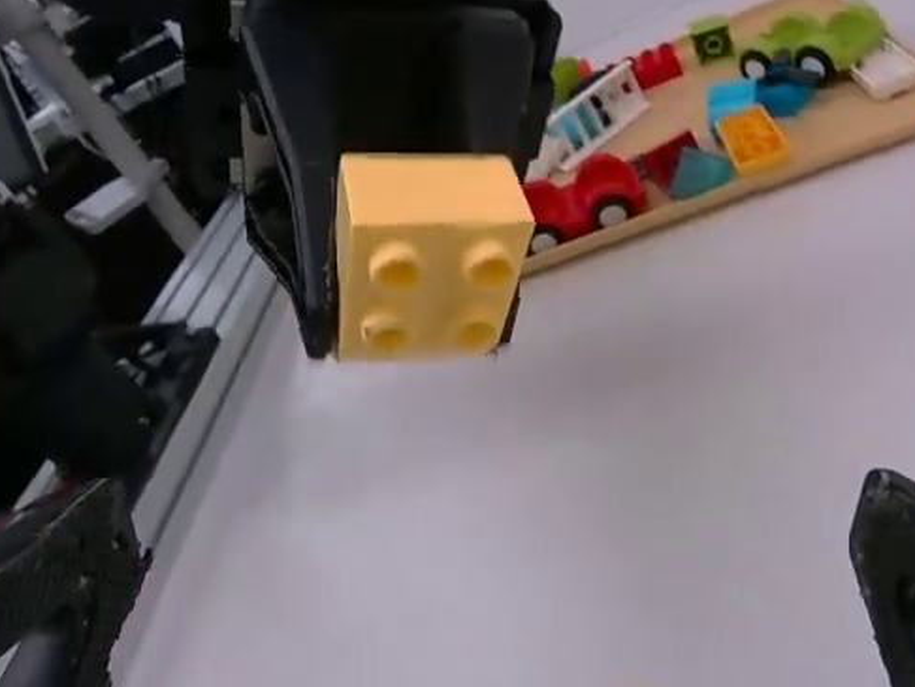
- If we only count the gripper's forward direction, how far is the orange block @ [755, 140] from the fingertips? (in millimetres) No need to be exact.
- 362 millimetres.
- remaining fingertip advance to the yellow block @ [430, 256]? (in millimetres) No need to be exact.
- 41 millimetres.
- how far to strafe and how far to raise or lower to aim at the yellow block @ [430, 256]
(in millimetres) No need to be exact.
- Left: 11 millimetres, up: 17 millimetres.
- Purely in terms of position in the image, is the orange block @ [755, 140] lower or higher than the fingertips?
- Higher.
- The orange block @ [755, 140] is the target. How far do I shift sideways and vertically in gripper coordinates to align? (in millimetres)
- Right: 159 millimetres, down: 65 millimetres.
